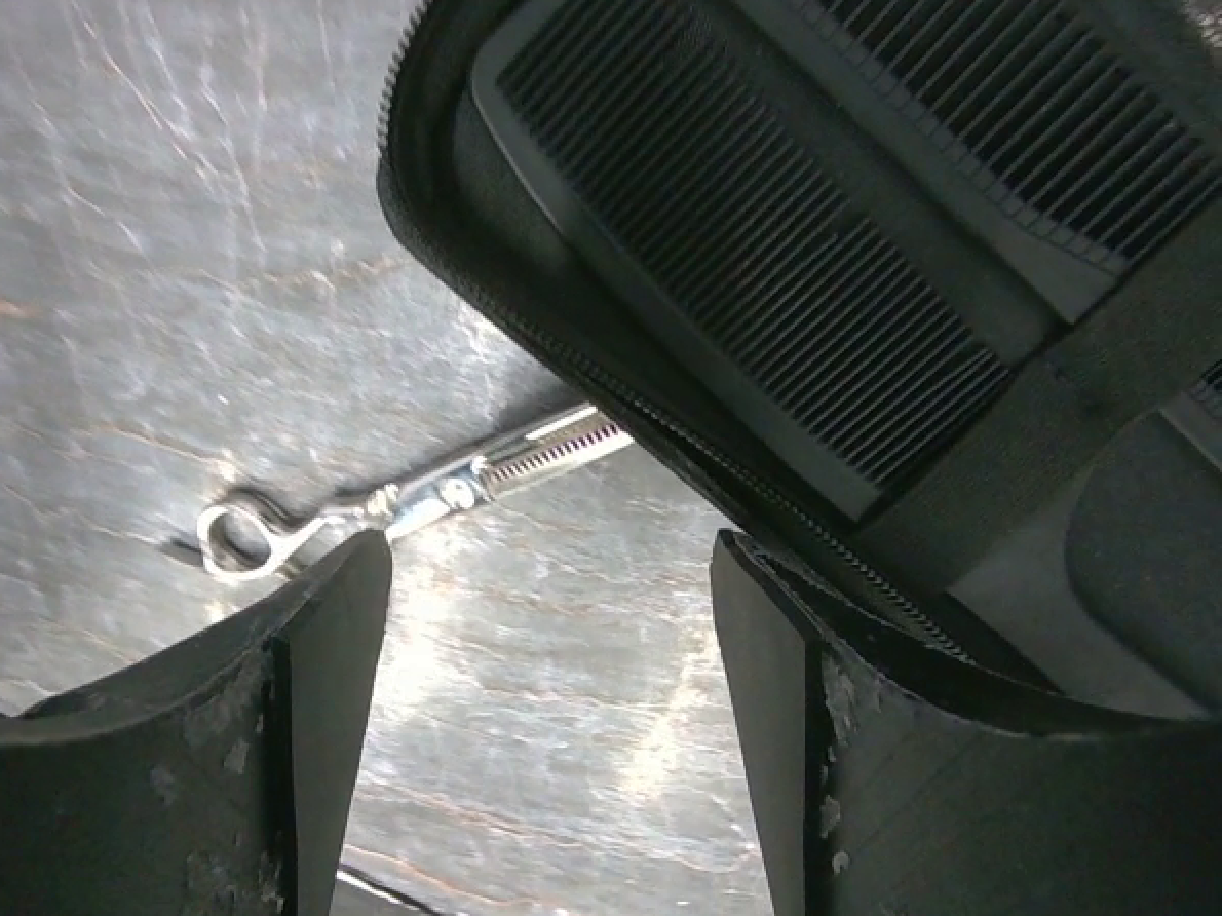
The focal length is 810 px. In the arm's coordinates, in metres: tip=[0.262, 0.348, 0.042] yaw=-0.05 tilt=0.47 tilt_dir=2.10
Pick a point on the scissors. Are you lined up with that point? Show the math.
Scissors: pixel (571, 438)
Going straight down, the gripper lands at: (589, 468)
Error right in the picture: about -0.004 m
Error up in the picture: about 0.007 m
Picture right, in the arm's axes = (cos(yaw), sin(yaw)) = (cos(-0.05), sin(-0.05)) = (0.999, -0.050)
Picture up, in the arm's axes = (-sin(yaw), cos(yaw)) = (0.050, 0.999)
Move = error right * picture right + error up * picture up = -0.004 * (0.999, -0.050) + 0.007 * (0.050, 0.999) = (-0.004, 0.007) m
New position = tip + move = (0.262, 0.348) + (-0.004, 0.007) = (0.258, 0.355) m
Distance to move = sqrt((-0.004)^2 + 0.007^2) = 0.008 m
Lined up (within 0.02 m)? 0.008 < 0.02, so yes
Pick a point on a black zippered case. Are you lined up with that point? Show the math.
Black zippered case: pixel (855, 216)
Going straight down, the gripper lands at: (589, 468)
Error right in the picture: about 0.045 m
Error up in the picture: about 0.060 m
Picture right, in the arm's axes = (cos(yaw), sin(yaw)) = (cos(-0.05), sin(-0.05)) = (0.999, -0.050)
Picture up, in the arm's axes = (-sin(yaw), cos(yaw)) = (0.050, 0.999)
Move = error right * picture right + error up * picture up = 0.045 * (0.999, -0.050) + 0.060 * (0.050, 0.999) = (0.048, 0.058) m
New position = tip + move = (0.262, 0.348) + (0.048, 0.058) = (0.310, 0.406) m
Distance to move = sqrt(0.048^2 + 0.058^2) = 0.075 m
Lined up (within 0.02 m)? 0.075 >= 0.02, so no
